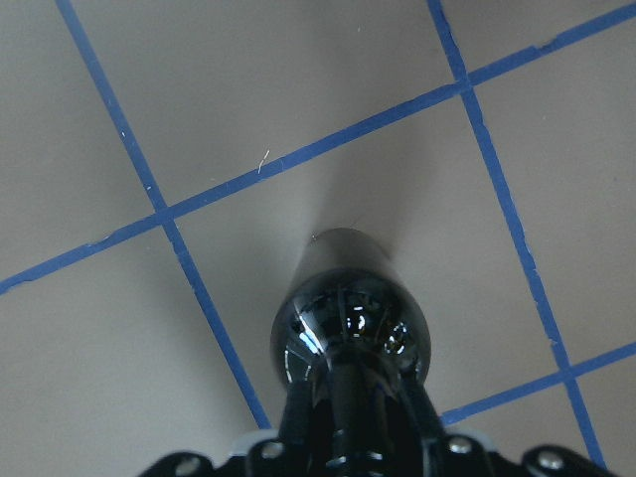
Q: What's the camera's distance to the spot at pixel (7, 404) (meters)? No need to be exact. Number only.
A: 0.38
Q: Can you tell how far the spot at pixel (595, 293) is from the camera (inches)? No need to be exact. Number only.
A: 14
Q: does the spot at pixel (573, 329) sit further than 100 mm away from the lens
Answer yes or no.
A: Yes.
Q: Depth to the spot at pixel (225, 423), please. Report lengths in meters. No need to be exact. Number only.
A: 0.38
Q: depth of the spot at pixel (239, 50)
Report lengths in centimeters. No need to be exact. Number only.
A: 33
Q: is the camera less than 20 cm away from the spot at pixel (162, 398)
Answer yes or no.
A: No.
